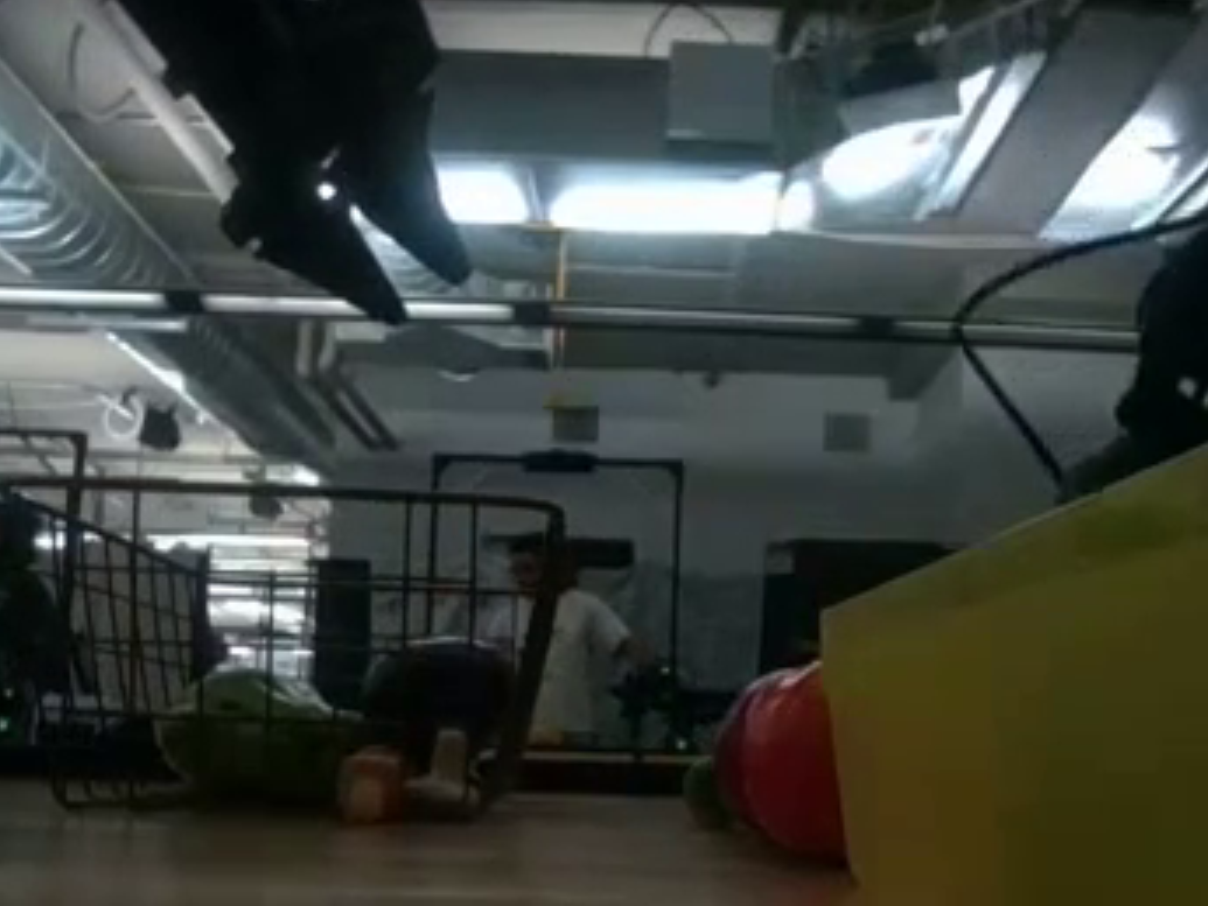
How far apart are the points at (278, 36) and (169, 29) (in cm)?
4.4
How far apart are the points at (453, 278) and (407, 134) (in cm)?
6.2
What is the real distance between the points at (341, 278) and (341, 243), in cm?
1.8
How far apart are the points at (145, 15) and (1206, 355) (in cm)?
51.0
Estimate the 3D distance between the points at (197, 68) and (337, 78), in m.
0.09
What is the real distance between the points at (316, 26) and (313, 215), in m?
0.10
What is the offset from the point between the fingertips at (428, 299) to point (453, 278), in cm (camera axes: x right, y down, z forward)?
1.9, 0.2, -4.0
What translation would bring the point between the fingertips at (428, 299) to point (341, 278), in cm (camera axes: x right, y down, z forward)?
-4.8, -1.6, 1.9
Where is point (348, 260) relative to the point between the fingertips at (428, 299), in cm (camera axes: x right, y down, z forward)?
-4.5, -2.6, 2.2
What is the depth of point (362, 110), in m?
0.45
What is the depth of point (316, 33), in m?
0.50
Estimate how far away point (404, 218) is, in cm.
49.7
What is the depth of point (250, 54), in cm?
48.8
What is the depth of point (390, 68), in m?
0.45
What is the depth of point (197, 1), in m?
0.48
